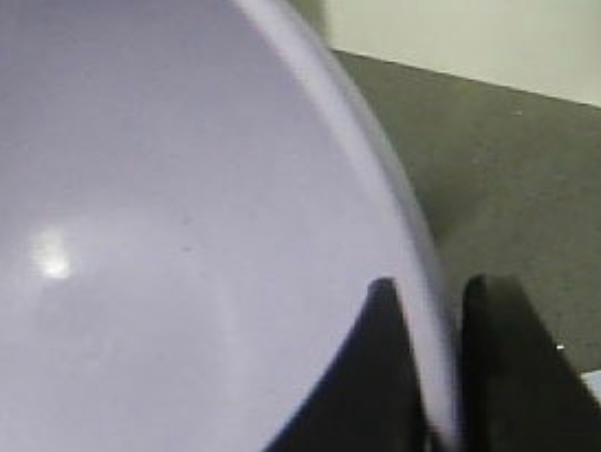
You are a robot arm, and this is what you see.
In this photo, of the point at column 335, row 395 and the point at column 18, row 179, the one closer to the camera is the point at column 335, row 395.
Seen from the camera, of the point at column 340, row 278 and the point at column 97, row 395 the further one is the point at column 97, row 395.
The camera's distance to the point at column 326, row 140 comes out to 0.146 m.
